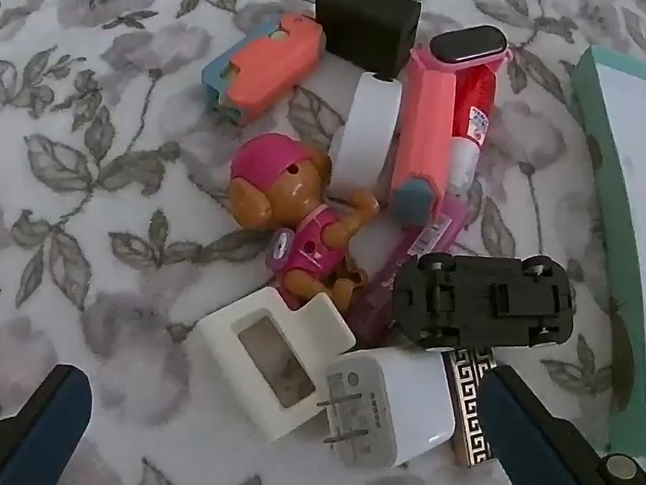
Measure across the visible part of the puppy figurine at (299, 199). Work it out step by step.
Physical size ≈ 7.2 cm
Edge pixels: (260, 135), (355, 290)
Size in pixels = √((355 - 260)² + (290 - 135)²) = 182 px
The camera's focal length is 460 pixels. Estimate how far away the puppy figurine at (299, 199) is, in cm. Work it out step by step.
Distance = focal length × physical size / size in pixels = 460 × 7.2 / 182 = 18.2 cm
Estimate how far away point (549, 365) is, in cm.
17.6
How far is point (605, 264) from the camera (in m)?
0.192
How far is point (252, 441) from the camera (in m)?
0.170
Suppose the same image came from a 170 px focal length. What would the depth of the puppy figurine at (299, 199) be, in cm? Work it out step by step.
Distance = focal length × physical size / size in pixels = 170 × 7.2 / 182 = 6.7 cm
